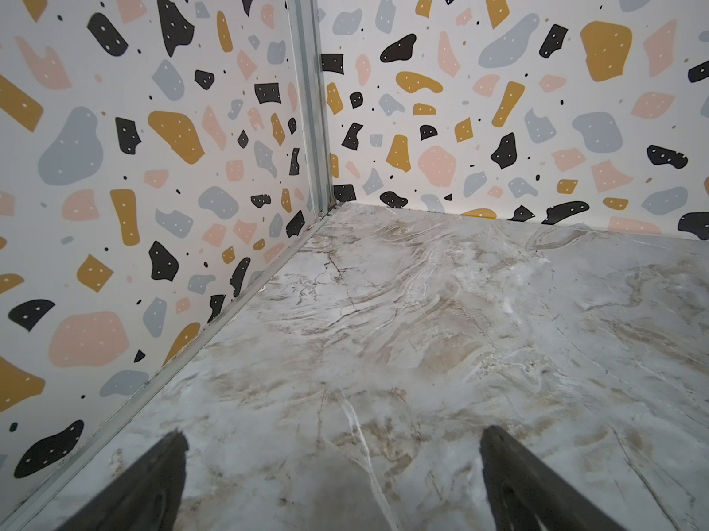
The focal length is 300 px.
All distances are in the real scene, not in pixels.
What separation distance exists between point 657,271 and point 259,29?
522 mm

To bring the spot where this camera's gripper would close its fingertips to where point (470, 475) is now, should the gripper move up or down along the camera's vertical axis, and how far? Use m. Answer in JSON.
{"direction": "down", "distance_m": 0.068}

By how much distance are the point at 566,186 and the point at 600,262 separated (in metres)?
0.126

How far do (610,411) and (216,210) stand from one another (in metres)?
0.405

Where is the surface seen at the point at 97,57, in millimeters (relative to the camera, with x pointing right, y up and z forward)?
(-208, 157, 230)

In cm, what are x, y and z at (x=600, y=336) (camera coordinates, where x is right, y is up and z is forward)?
(20.9, -5.8, 27.1)

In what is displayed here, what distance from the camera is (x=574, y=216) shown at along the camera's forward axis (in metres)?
0.451

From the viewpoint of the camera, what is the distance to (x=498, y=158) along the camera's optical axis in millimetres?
448

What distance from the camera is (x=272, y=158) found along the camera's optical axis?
0.437m

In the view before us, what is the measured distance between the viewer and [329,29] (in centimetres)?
44.0

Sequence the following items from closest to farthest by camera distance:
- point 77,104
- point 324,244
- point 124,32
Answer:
1. point 77,104
2. point 124,32
3. point 324,244

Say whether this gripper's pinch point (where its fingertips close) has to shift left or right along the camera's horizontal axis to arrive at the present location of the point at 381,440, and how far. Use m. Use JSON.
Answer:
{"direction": "right", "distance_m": 0.025}

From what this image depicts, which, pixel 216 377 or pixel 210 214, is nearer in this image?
pixel 216 377

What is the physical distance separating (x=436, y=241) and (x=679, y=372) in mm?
240

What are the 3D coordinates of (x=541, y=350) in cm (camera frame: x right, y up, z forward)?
(15.5, -6.7, 26.1)

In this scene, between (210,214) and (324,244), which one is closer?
(210,214)

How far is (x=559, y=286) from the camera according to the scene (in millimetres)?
327

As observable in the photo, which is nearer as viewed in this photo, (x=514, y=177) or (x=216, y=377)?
(x=216, y=377)

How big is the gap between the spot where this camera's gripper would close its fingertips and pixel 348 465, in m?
0.119

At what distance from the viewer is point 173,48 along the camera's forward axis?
11.15 inches

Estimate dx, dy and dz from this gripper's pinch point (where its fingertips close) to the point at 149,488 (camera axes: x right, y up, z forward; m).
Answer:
(-0.044, 0.001, -0.024)

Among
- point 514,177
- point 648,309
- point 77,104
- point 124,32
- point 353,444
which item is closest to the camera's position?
point 353,444

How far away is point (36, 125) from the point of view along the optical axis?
0.661ft

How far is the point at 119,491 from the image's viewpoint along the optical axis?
0.063 m

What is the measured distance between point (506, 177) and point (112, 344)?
20.58 inches

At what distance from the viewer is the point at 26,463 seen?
0.694ft

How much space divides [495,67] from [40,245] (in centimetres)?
50.6
